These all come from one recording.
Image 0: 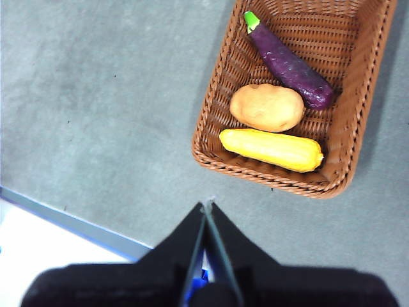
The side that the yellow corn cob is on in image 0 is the right.
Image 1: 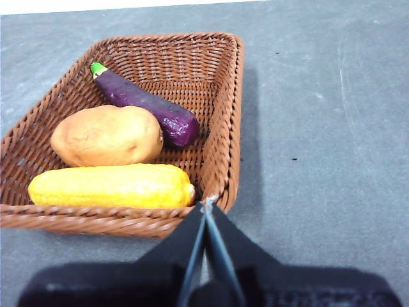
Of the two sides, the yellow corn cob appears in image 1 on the left.
